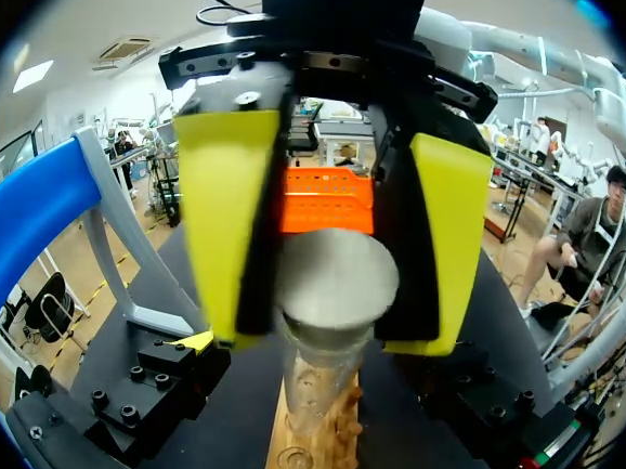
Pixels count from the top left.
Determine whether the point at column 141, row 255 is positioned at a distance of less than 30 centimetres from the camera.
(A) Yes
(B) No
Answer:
A
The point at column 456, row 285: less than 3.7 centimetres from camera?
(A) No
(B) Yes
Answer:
A
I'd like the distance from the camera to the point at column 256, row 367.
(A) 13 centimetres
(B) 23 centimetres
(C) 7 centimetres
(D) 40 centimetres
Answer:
B
